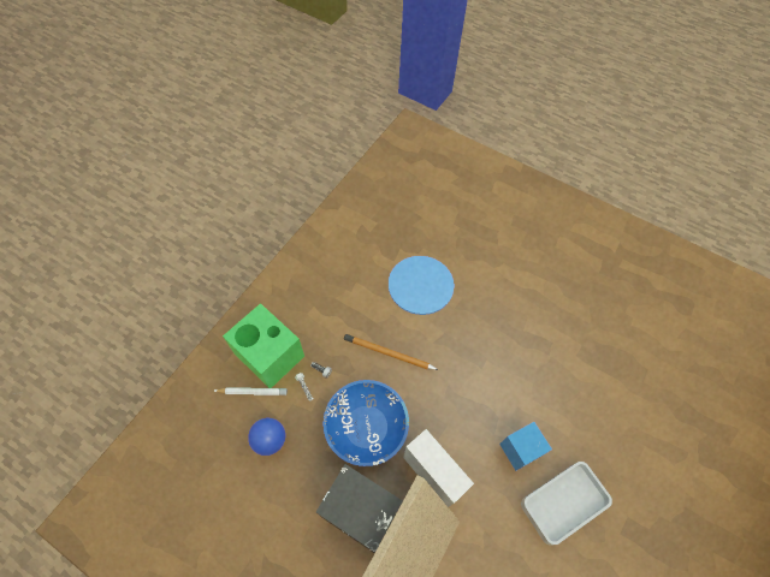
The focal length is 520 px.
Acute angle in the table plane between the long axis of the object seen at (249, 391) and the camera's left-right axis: 1°
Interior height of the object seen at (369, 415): 2.7 centimeters
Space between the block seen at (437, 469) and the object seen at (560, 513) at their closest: 6.7 centimeters
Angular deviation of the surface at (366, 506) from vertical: 90°
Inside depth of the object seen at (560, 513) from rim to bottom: 1.3 centimeters
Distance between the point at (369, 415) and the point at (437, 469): 12.2 centimeters
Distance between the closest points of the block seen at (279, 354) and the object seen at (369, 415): 7.2 centimeters
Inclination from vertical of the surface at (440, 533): 26°
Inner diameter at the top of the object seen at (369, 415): 9.4 centimeters
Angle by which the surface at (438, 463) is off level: 0°
